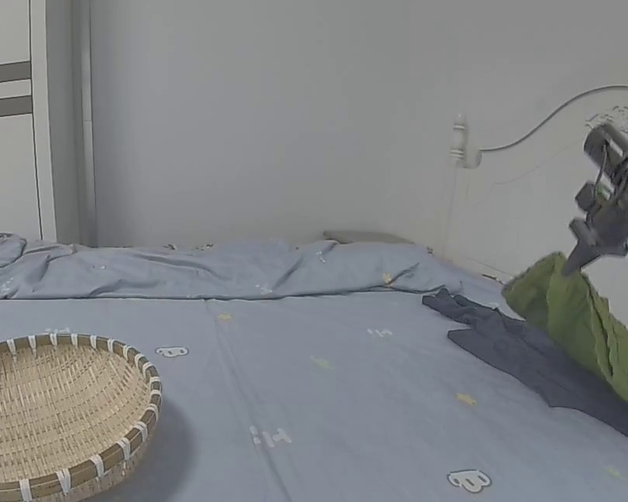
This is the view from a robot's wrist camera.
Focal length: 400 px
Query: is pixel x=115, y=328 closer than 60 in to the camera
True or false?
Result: True.
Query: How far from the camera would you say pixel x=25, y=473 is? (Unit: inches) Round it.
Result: Roughly 11 in.
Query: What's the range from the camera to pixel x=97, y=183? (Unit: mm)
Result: Roughly 1684 mm.
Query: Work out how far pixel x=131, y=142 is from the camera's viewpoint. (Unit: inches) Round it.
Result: Close to 67 in.
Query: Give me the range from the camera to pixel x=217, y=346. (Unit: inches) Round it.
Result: Its depth is about 25 in.
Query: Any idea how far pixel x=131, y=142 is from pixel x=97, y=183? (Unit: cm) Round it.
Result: Estimated: 25 cm.
